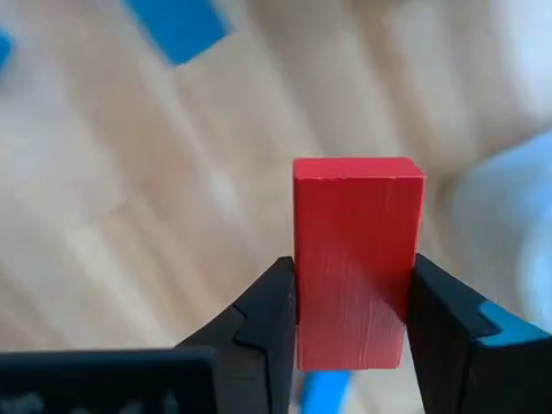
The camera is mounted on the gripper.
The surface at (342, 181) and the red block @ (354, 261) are 2.0 cm apart.
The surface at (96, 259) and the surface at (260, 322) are 16.7 cm apart.
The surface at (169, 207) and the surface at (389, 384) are 19.2 cm apart.
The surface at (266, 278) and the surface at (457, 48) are 17.9 cm apart.
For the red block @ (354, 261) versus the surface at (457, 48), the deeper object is the surface at (457, 48).
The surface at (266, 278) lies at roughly 9.0 cm from the camera.
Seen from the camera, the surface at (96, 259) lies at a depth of 20.8 cm.
